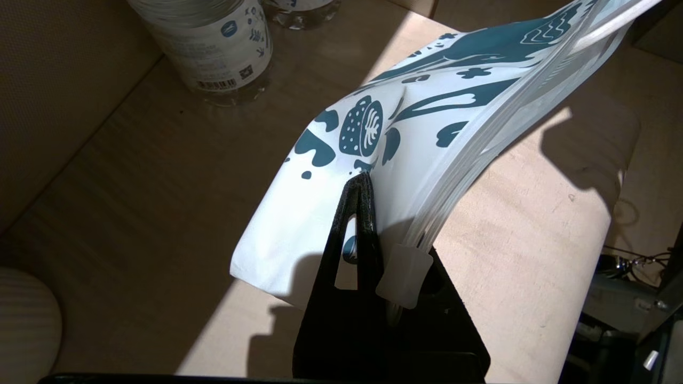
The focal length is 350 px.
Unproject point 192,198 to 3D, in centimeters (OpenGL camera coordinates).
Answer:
(-10.2, 0.0, -23.5)

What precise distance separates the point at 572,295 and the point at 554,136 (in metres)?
0.111

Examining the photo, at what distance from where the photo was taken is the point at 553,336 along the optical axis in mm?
209

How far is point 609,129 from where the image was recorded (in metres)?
0.252

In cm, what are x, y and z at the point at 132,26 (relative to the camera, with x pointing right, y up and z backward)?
(-14.4, 11.6, -23.4)

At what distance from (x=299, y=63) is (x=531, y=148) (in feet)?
0.601

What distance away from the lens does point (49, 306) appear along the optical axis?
202mm

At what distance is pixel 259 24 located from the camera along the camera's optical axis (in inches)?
8.26

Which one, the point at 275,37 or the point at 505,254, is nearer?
the point at 505,254

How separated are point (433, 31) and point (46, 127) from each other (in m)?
0.280

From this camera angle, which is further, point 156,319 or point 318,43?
point 318,43

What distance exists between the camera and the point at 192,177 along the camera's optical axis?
0.785 feet

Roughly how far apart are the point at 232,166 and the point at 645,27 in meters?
1.538

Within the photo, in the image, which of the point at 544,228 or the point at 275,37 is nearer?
the point at 544,228

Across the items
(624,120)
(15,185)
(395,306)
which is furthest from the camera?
(624,120)

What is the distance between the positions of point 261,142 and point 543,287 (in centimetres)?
20.9

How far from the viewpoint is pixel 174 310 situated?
212 mm

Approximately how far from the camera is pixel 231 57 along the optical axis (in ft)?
0.679

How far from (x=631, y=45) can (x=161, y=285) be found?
5.271 feet

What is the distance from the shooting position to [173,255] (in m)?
0.223

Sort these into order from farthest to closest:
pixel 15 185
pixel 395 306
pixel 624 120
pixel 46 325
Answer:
pixel 624 120, pixel 15 185, pixel 46 325, pixel 395 306

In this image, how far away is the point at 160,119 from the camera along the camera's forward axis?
0.830ft

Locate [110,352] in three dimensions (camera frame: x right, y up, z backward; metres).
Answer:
(-0.139, -0.092, -0.204)
